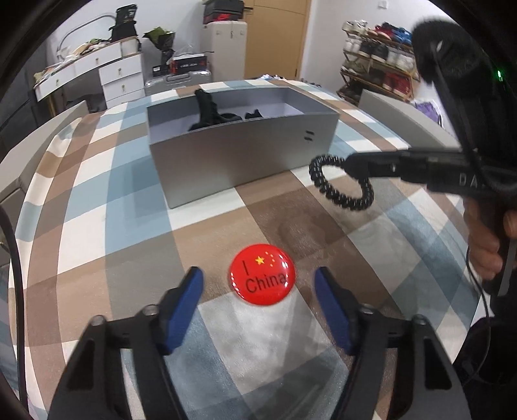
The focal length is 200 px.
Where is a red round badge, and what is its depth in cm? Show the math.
Pixel: (262, 277)
Edges: (233, 260), (290, 288)
Apparent size = sqrt((290 - 233)^2 + (288 - 260)^2) = 64 px
Physical size ≈ 4.2 cm
Depth = focal length * physical size / apparent size = 200 * 4.2 / 64 = 13.1 cm
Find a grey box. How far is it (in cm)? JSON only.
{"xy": [198, 163], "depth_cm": 14.2}
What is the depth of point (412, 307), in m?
0.117
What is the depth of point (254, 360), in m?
0.096
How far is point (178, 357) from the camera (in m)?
0.092
